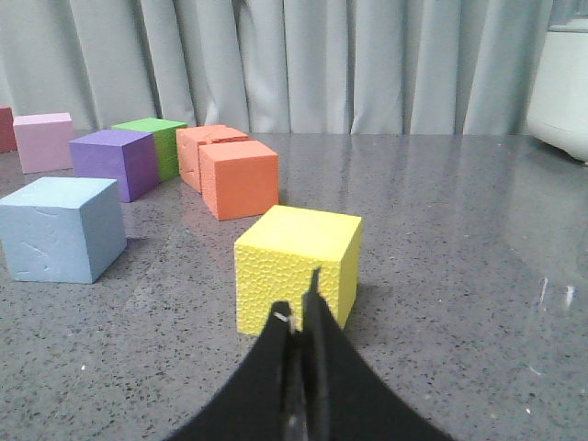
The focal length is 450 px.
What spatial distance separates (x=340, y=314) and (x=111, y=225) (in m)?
0.194

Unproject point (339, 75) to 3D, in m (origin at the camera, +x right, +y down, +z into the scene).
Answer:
(0.078, -0.216, 0.730)

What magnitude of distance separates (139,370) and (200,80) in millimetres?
601

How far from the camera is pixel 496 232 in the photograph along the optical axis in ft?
1.329

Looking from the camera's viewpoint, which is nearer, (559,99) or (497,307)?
(497,307)

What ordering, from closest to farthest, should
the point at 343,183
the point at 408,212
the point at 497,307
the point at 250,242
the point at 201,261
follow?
1. the point at 250,242
2. the point at 497,307
3. the point at 201,261
4. the point at 408,212
5. the point at 343,183

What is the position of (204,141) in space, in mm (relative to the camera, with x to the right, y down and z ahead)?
(-90, -71, 471)

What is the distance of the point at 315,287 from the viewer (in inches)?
4.81

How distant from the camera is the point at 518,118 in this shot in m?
0.754

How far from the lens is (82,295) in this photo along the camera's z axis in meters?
0.310

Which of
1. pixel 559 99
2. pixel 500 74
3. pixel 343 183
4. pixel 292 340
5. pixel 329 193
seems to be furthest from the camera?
pixel 500 74

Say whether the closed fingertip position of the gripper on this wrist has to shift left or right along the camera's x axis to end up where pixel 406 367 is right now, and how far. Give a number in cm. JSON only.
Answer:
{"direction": "right", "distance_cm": 5.9}

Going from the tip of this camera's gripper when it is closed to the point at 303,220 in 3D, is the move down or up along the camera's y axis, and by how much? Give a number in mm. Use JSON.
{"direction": "up", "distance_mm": 26}

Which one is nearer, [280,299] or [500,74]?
[280,299]

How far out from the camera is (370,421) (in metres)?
0.065

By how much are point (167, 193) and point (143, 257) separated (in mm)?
146

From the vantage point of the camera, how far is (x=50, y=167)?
1.843 feet

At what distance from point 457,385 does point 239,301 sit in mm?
125

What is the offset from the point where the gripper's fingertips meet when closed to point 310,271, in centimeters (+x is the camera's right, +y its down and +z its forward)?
(0.8, 0.1, 12.2)

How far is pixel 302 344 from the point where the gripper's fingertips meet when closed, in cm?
2.2

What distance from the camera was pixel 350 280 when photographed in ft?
0.888

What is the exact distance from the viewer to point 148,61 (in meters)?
0.747

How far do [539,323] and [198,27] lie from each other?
2.116 ft

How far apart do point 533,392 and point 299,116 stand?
59.7 centimetres

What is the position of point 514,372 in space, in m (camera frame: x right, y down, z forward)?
(0.118, 0.086, 0.243)

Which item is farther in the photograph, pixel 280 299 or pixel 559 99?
pixel 559 99

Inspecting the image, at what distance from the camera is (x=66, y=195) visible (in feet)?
1.053
